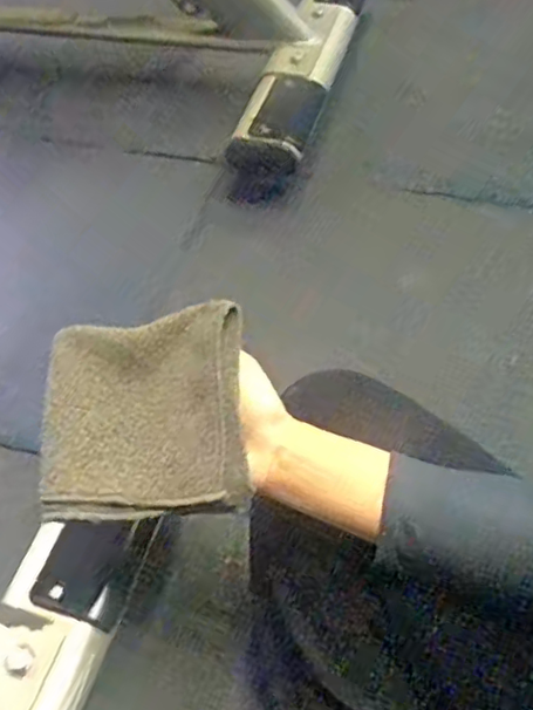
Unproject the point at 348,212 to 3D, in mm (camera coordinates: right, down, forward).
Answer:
(108, -187, 897)

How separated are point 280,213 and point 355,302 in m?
0.199

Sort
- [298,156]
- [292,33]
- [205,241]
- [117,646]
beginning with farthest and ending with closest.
1. [205,241]
2. [292,33]
3. [298,156]
4. [117,646]

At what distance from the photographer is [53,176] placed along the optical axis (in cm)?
110.7

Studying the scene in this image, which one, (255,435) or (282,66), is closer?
(255,435)

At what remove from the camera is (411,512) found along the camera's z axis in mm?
441

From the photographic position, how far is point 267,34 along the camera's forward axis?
3.157ft

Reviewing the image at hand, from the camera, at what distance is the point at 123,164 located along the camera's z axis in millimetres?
1067

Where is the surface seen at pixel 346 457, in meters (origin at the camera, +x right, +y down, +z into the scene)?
(0.052, 0.066, 0.446)

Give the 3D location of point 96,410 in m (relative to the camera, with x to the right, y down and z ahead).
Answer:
(-0.113, 0.037, 0.459)

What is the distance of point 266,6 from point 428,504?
2.451 feet

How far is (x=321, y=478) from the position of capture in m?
0.440

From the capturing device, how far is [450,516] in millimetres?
435

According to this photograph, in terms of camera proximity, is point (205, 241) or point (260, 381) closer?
point (260, 381)

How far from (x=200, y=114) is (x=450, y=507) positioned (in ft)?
2.401

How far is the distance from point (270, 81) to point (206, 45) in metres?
0.120

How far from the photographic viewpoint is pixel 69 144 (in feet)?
3.551

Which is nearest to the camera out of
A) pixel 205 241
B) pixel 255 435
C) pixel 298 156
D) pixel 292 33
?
pixel 255 435

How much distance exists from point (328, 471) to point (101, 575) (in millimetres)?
272

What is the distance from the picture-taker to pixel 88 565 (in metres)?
0.600

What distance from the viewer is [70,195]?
111.9 cm

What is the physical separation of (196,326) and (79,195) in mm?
740
